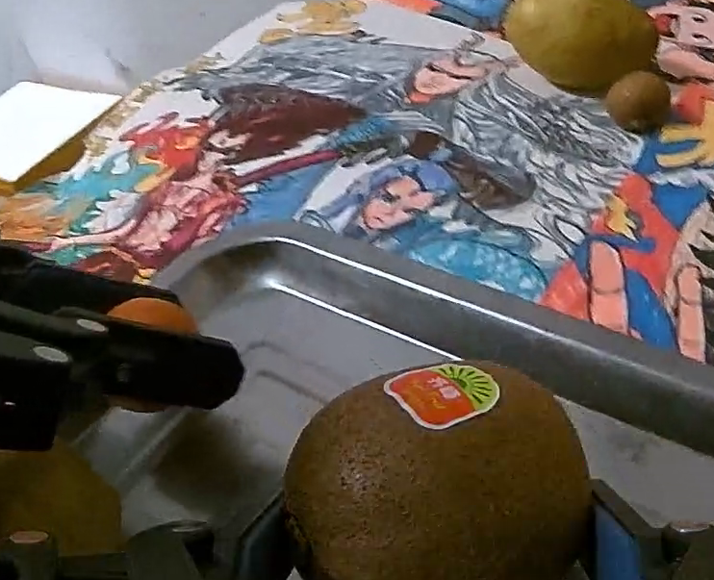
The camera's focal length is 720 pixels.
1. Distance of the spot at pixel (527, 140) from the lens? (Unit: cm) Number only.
30
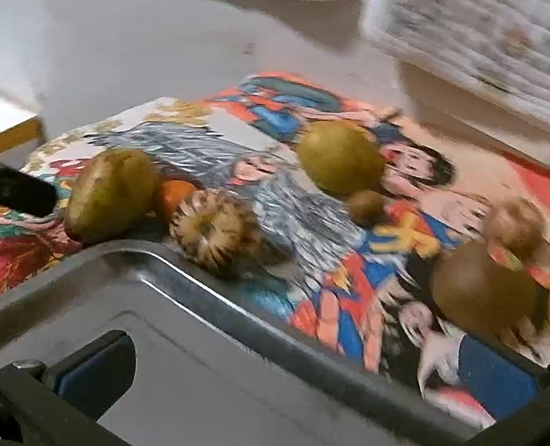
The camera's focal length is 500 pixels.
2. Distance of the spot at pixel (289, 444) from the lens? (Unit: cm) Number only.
21
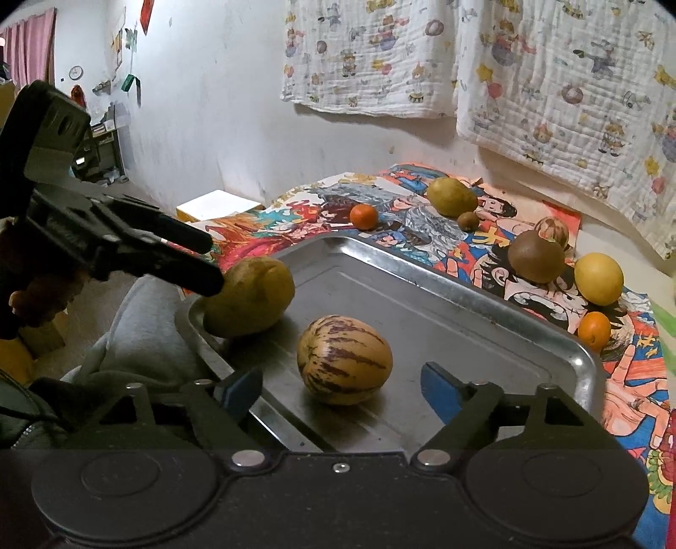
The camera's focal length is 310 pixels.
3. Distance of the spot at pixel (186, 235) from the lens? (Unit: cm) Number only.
24
